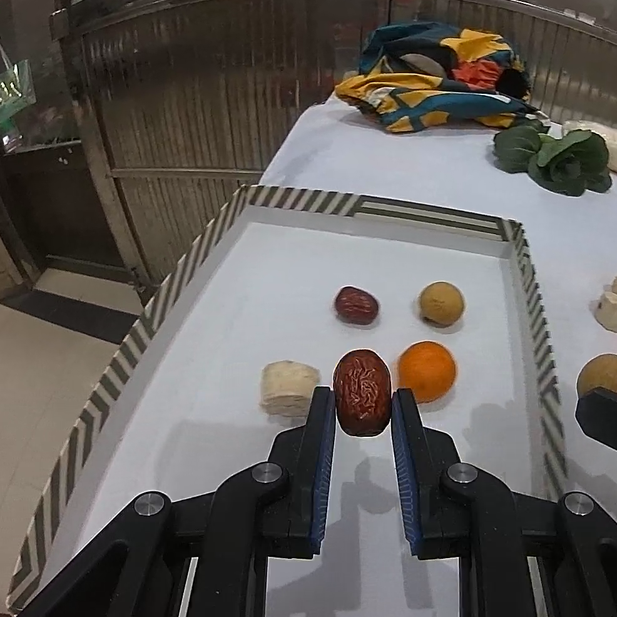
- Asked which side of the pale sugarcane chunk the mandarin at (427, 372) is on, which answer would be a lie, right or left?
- Left
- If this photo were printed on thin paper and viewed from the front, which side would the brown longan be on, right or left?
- Right
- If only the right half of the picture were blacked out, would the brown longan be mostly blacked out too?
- Yes
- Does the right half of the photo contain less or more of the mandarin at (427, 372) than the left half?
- More
